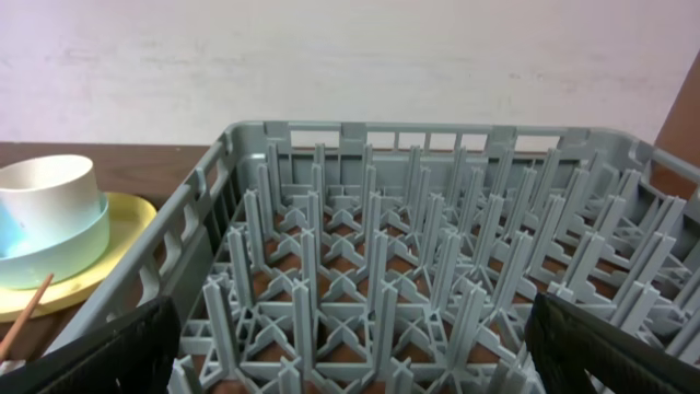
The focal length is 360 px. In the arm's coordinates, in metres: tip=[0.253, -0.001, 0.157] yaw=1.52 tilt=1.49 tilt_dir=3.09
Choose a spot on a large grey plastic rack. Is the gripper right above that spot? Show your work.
Large grey plastic rack: pixel (351, 215)
Where the gripper would land: below the image
Error right in the image ≈ 0.002 m
Error up in the image ≈ 0.286 m
Image right, in the arm's axes = (cos(yaw), sin(yaw)) = (cos(1.52), sin(1.52)) = (0.051, 0.999)
Image up, in the arm's axes = (-sin(yaw), cos(yaw)) = (-0.999, 0.051)
Move = error right * image right + error up * image up = 0.002 * (0.051, 0.999) + 0.286 * (-0.999, 0.051) = (-0.286, 0.017) m
New position = tip + move = (0.253, -0.001) + (-0.286, 0.017) = (-0.033, 0.016) m
Length of the move = sqrt((-0.286)^2 + 0.017^2) = 0.287 m
Lined up (within 0.02 m)? 0.287 >= 0.02, so no
